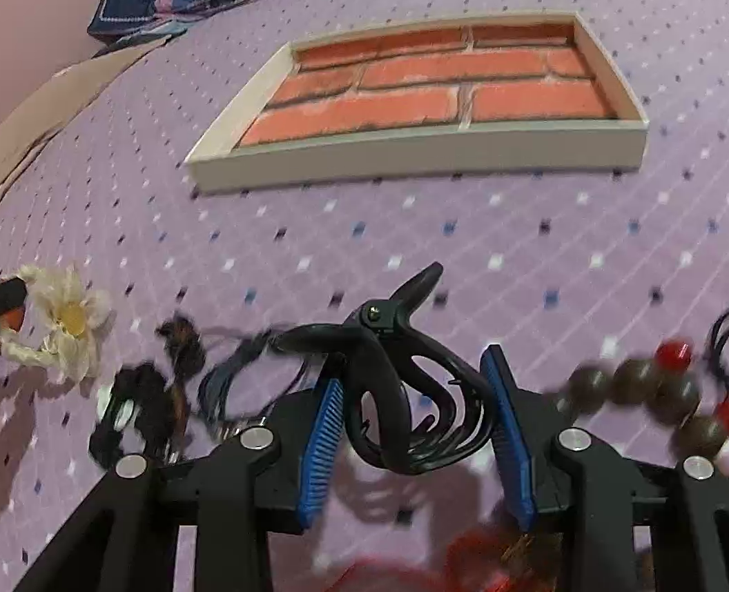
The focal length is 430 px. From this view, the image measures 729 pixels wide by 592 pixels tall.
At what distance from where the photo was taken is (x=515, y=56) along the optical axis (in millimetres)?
351

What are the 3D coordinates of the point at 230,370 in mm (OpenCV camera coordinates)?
(-67, 38, 204)

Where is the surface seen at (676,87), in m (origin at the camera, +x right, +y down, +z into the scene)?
(0.279, -0.184, 0.274)

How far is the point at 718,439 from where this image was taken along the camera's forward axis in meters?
0.113

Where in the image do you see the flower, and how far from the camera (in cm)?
(69, 317), 22.2 cm

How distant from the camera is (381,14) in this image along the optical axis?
1.726 feet

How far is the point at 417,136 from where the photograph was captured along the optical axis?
24.6 centimetres

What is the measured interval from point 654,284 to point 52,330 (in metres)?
0.342

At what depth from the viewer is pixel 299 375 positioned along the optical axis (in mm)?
199

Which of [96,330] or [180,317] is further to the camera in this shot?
[96,330]

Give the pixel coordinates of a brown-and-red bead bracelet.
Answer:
(653, 387)

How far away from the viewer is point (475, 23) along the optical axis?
373 mm

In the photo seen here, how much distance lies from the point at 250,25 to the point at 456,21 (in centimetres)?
53.2

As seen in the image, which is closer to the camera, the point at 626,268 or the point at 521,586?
the point at 521,586

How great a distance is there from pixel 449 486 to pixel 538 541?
4.2 centimetres

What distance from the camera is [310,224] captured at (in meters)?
0.267

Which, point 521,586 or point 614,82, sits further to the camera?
point 614,82

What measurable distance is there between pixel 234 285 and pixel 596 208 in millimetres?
218

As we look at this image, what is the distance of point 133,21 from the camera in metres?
1.016

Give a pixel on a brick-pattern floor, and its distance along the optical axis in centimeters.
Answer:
(410, 153), 25.8 centimeters
